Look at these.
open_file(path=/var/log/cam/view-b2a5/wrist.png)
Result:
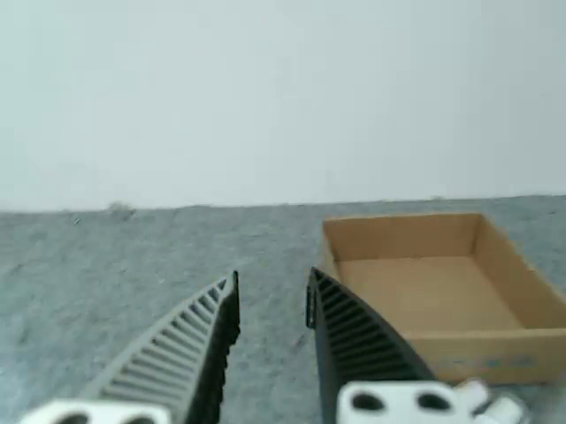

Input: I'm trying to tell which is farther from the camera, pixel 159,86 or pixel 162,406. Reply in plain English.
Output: Pixel 159,86 is further.
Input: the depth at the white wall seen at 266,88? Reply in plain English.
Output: Its depth is about 17.3 inches.
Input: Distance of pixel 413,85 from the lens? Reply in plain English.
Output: It's 17.3 inches away.
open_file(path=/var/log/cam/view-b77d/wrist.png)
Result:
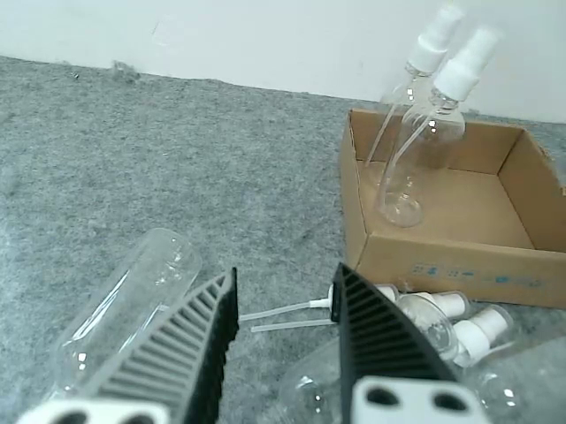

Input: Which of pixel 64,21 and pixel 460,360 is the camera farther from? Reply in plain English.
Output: The more distant is pixel 64,21.
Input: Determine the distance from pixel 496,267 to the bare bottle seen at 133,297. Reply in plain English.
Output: Somewhere around 8.6 inches.
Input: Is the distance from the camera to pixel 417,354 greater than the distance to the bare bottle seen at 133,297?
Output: No.
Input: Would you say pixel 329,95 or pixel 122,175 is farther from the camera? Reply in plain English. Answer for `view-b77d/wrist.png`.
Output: My answer is pixel 329,95.
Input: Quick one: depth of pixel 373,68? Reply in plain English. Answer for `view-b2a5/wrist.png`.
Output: Pixel 373,68 sits about 16.9 inches away.
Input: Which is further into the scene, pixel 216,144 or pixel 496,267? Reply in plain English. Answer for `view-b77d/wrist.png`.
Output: It would be pixel 216,144.
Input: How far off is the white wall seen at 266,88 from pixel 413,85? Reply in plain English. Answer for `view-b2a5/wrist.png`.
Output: Roughly 6.4 inches.
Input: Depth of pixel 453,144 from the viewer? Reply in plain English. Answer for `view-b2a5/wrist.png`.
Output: It's roughly 18.8 inches from the lens.
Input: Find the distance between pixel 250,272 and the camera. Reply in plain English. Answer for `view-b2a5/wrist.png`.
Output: I'd say 15.6 inches.
